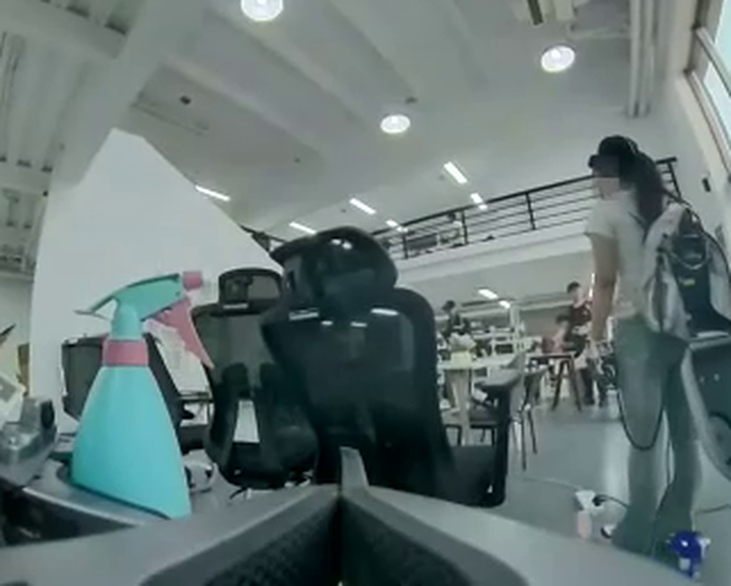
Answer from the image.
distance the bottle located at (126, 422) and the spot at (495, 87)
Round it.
It's about 6.1 meters.
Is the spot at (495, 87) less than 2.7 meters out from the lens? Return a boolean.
false
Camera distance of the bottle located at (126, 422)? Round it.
That's 0.2 meters.
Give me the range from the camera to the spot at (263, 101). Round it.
4.6 meters from the camera.
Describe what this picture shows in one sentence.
A large indoor workspace with a teal and pink spray bottle and black office chairs in the foreground, a person wearing a backpack standing on the right, and tables, other people and a railed upper level in the background.
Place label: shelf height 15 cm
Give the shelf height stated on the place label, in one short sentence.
The shelf height is 15 cm.
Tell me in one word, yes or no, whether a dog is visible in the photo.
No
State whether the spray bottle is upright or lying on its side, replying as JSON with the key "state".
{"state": "upright"}
